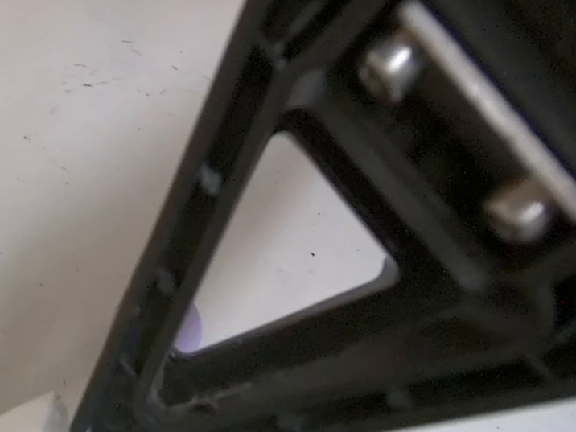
**Tell me the distance from the camera to the spot at pixel (357, 416). Report lengths in inches.**
3.1 inches

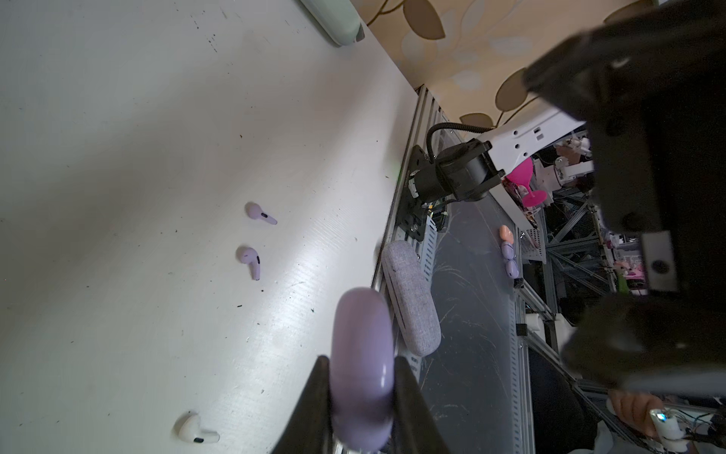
**Tell me the distance from the camera to the spot at pixel (236, 399). Report lengths in inches.**
9.2 inches

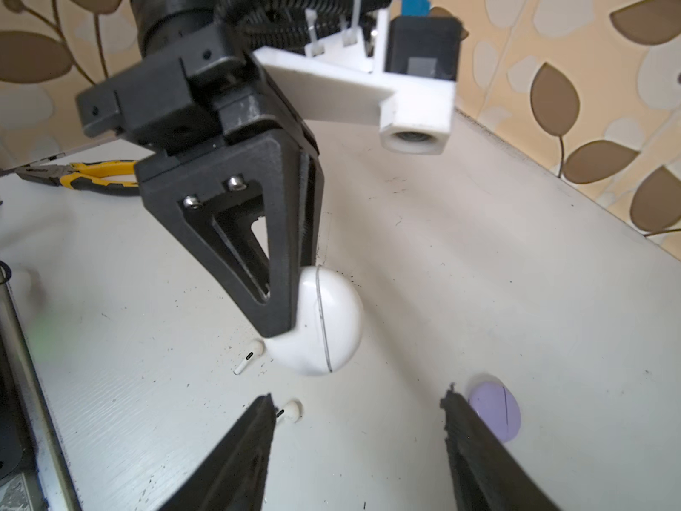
**Tell me the distance from the camera to the spot at pixel (288, 316). Report lengths in inches.**
5.1 inches

